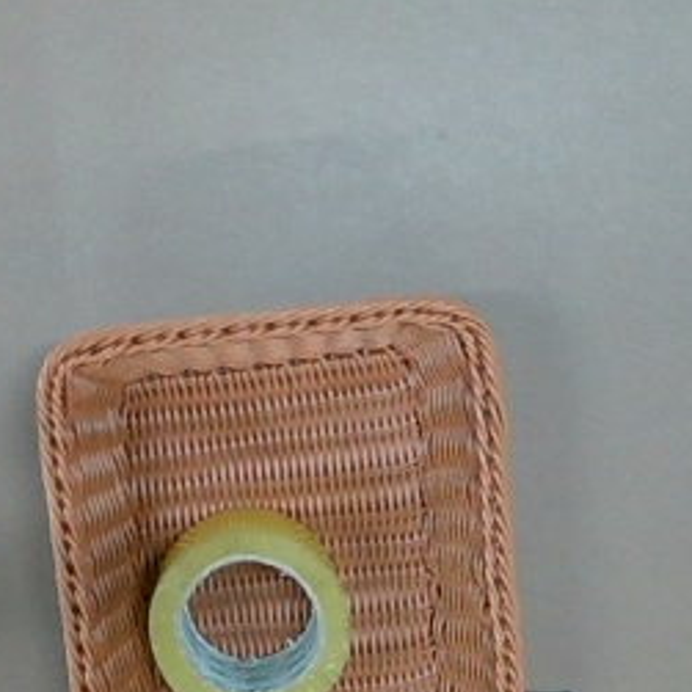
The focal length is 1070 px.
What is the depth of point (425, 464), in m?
0.619
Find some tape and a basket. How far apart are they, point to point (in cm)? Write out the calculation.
Tape: at (232, 687), depth ≈ 60.1 cm
Basket: at (357, 420), depth ≈ 62.1 cm
Difference across the image ≈ 16.6 cm
Depth difference = 62.1 - 60.1 = 2.0 cm
Straight-line distance = √(difference across the image² + depth difference²) = √(16.6² + 2.0²) = 16.7 cm
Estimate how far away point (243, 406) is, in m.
0.621
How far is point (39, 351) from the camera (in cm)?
62.2
